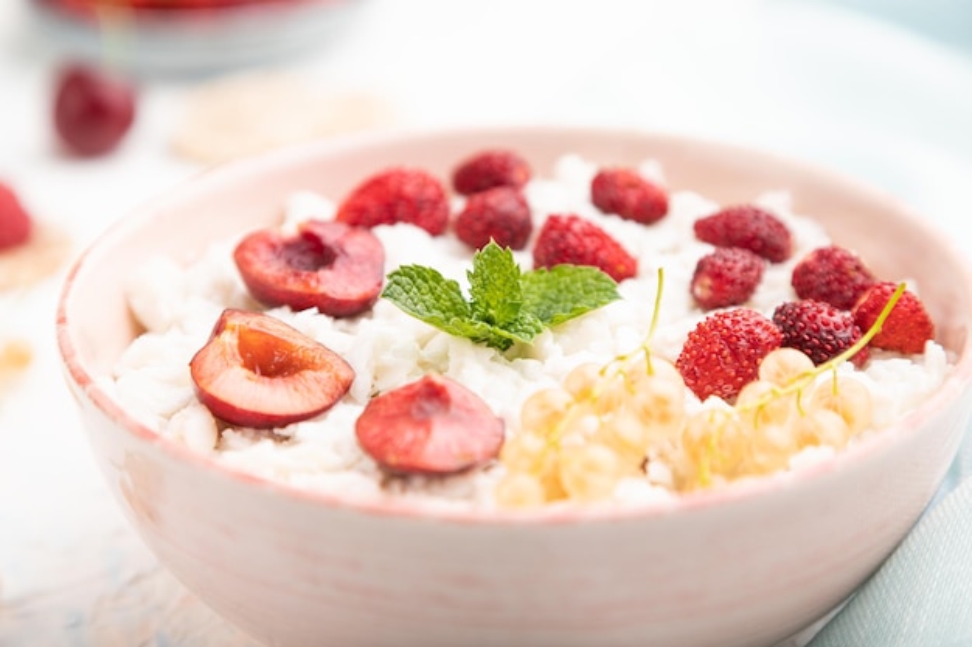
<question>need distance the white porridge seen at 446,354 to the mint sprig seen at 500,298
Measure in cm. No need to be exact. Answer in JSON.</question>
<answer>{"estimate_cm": 1}</answer>
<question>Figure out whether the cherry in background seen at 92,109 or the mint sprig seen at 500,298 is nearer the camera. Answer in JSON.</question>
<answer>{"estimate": "mint sprig"}</answer>
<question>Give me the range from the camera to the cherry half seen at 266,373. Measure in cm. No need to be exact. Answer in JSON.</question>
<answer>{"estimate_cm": 28}</answer>
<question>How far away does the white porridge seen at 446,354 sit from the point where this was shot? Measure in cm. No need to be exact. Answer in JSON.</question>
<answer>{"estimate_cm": 28}</answer>
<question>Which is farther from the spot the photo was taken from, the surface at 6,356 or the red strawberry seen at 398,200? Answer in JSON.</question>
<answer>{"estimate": "surface at 6,356"}</answer>
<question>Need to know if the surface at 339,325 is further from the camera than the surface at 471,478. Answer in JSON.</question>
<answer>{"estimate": true}</answer>
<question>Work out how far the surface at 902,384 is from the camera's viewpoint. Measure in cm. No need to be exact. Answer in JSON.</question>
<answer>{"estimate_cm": 27}</answer>
